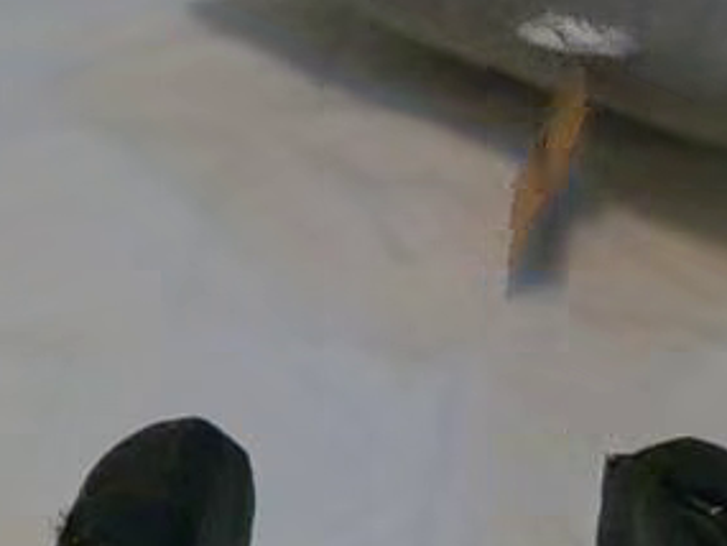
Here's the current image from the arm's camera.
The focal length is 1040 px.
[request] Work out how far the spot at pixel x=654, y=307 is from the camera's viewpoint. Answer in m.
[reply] It's about 0.324 meters away.
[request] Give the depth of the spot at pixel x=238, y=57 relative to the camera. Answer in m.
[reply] Roughly 0.432 meters from the viewpoint.
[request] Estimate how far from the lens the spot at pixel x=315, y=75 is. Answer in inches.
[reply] Its depth is about 16.5 inches.
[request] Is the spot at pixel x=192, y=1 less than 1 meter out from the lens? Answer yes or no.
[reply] yes
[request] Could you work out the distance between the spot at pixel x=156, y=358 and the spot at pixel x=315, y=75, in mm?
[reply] It comes to 146 millimeters.
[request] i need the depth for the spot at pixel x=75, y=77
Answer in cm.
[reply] Roughly 43.4 centimeters.
